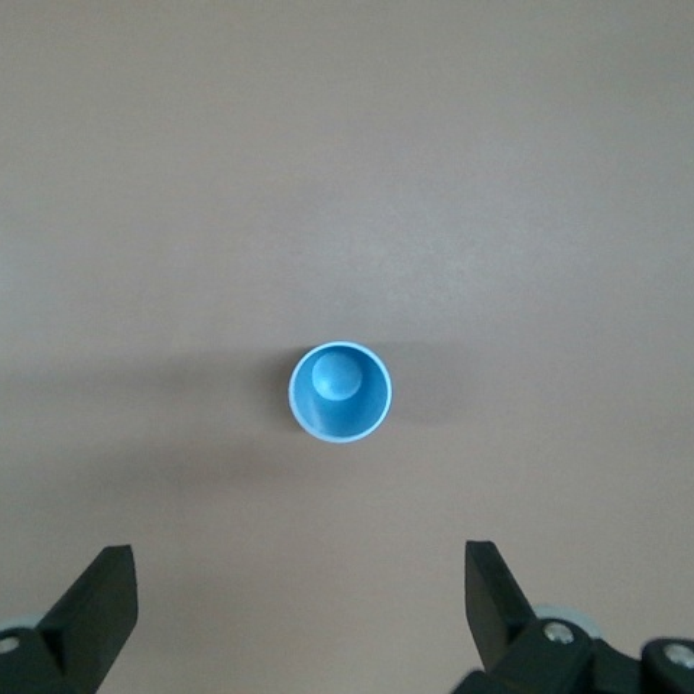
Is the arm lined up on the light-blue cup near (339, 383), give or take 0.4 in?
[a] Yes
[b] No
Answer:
[b] No
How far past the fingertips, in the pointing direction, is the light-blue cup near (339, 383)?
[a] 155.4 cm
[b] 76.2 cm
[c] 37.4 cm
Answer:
[c] 37.4 cm
